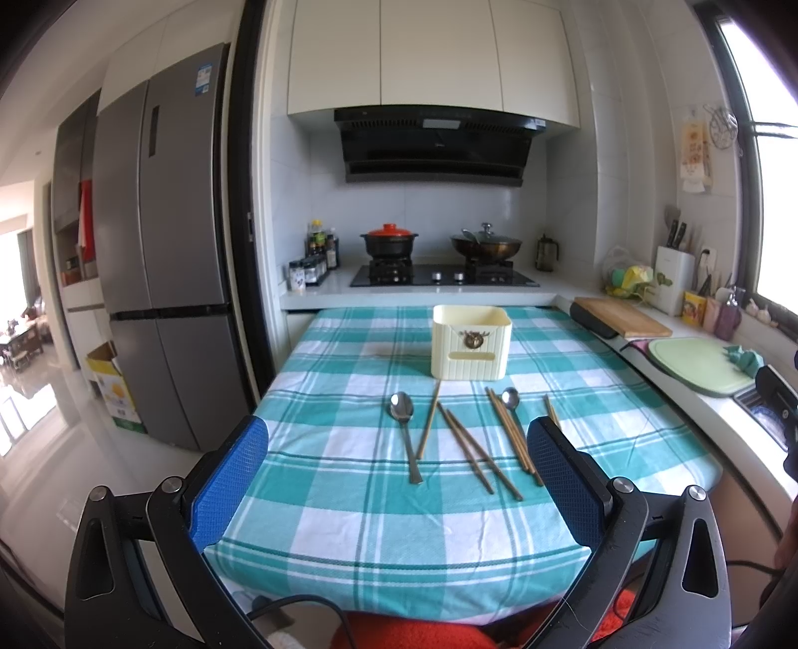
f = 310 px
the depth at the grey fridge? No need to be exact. Roughly 913 millimetres.
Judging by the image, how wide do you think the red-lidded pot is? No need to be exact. Roughly 203 millimetres.
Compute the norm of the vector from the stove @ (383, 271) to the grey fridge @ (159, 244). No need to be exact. Roughly 955 millimetres.
